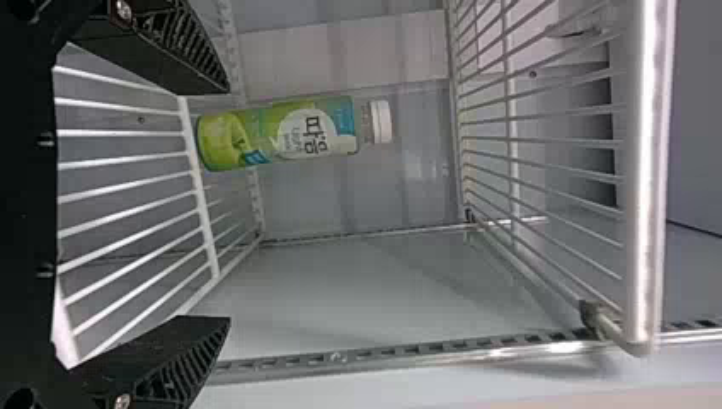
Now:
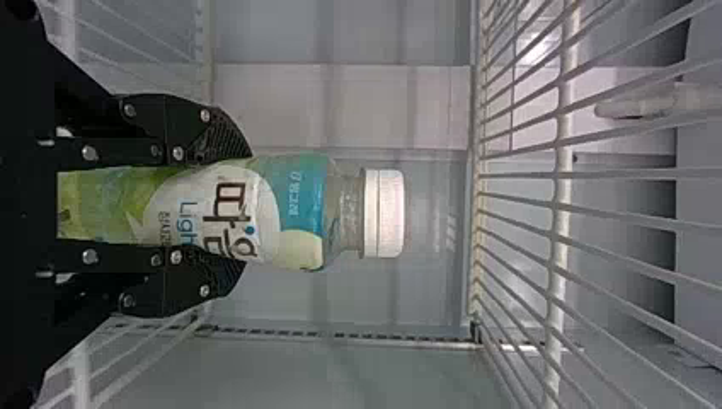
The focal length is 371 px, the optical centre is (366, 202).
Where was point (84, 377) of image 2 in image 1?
[214, 256]
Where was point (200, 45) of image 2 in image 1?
[227, 19]
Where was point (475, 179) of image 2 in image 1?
[457, 100]
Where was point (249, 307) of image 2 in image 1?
[295, 227]
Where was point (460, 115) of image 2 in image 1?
[440, 50]
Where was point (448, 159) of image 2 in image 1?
[434, 88]
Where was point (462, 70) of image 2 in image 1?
[437, 13]
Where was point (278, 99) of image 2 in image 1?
[295, 57]
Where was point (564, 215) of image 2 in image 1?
[513, 103]
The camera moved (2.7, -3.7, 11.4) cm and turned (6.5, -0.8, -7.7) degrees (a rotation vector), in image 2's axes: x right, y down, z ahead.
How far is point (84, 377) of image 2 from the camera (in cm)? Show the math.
Match in image 1: (214, 256)
Lens distortion: small
Corrected for the turn = (214, 256) rotated by (-6.5, 0.8, 7.7) degrees = (208, 278)
Parallax in x = 208 - 84 = 124 px
Pixels from centre = 208 - 366 = -158 px
Depth = (focal length × move right - pixels from centre × move ahead) / parallax = (371 × 2.7 - (-158) × 11.4) / 124 = (1001.7 - (-1801.2)) / 124 = 2802.9 / 124 = 22.6 cm
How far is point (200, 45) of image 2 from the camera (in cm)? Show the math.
Match in image 1: (227, 19)
Lens distortion: small
Corrected for the turn = (227, 19) rotated by (-6.5, 0.8, 7.7) degrees = (261, 54)
Parallax in x = 261 - 200 = 61 px
Pixels from centre = 261 - 366 = -105 px
Depth = (focal length × move right - pixels from centre × move ahead) / parallax = (371 × 2.7 - (-105) × 11.4) / 61 = (1001.7 - (-1197)) / 61 = 2198.7 / 61 = 36.0 cm
